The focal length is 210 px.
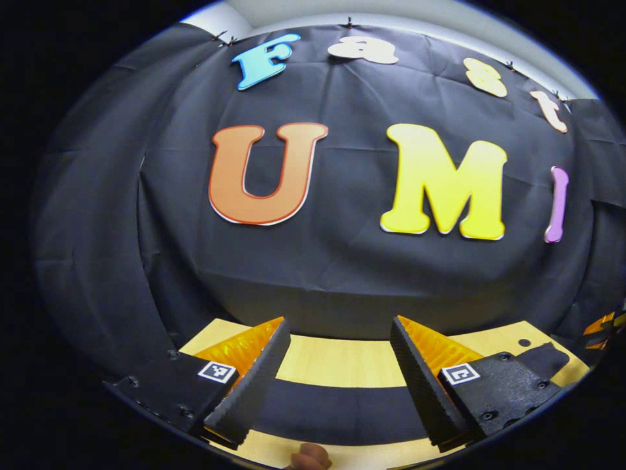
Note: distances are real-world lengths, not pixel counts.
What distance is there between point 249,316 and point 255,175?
18.16 inches

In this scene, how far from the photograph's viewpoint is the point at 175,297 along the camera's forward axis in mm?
580

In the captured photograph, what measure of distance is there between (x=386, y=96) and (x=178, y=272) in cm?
88.7

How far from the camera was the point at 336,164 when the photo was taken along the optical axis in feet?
1.592

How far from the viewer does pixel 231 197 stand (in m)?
0.534

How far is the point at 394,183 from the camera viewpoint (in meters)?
0.463

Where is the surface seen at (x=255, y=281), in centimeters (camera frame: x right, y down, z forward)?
(-16.0, 13.9, 54.3)

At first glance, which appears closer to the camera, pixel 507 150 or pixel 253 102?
pixel 507 150

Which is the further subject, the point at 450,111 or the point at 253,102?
the point at 253,102

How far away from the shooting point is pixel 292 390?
29.8 cm

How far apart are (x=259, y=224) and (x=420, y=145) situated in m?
0.468

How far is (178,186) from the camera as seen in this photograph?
530 millimetres

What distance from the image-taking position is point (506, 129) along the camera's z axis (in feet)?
1.098

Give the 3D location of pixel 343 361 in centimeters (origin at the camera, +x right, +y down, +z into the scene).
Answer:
(5.8, 33.5, 40.2)

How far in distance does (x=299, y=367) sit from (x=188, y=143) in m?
0.758

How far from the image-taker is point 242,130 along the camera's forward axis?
0.505 meters

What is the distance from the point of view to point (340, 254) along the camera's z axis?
0.503m

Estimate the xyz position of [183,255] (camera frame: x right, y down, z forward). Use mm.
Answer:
(-418, 70, 575)

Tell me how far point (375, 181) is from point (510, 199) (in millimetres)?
424

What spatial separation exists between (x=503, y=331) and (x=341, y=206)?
753 mm
